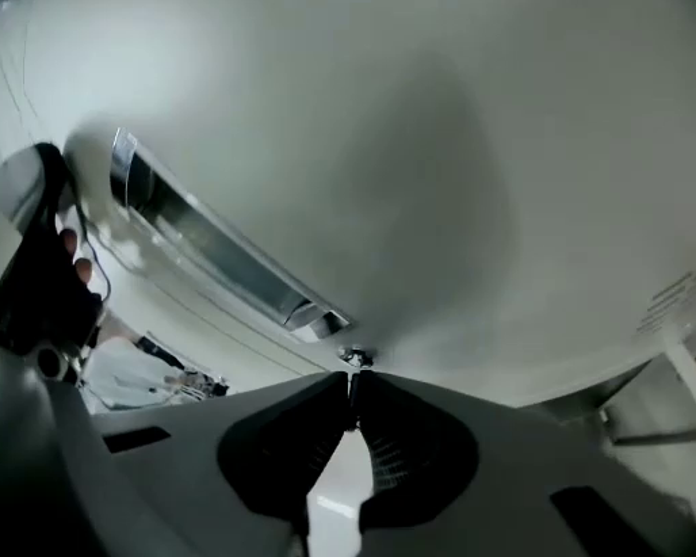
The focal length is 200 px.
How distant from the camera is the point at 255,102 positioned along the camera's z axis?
0.037 meters

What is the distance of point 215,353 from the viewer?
19.0cm

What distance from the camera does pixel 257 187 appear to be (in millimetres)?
54

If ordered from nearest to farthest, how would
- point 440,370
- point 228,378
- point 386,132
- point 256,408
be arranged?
point 386,132 < point 256,408 < point 440,370 < point 228,378

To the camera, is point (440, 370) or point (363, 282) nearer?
point (363, 282)

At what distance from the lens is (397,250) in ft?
0.200

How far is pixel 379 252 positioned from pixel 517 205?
42 millimetres

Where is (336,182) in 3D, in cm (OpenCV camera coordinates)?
(-0.3, -2.5, 5.0)

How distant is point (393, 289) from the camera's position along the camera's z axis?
0.241ft

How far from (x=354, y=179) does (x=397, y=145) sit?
13mm

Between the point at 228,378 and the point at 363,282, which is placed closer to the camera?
the point at 363,282

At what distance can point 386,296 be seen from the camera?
0.077 meters

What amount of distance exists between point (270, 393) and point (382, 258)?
0.071 metres

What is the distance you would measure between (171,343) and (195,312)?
0.573ft

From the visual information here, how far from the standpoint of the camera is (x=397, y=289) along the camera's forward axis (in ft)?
0.239

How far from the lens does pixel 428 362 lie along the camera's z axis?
4.40 inches

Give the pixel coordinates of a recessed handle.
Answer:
(214, 248)

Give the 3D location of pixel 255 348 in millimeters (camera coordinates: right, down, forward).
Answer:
(-73, 55, 150)

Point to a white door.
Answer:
(431,140)
